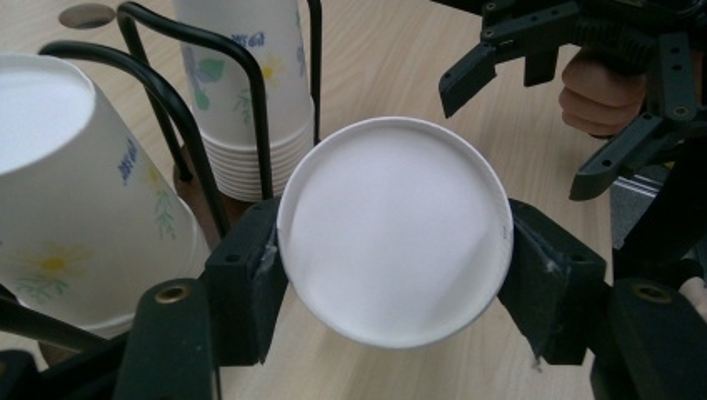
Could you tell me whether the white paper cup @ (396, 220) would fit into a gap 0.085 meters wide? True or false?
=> true
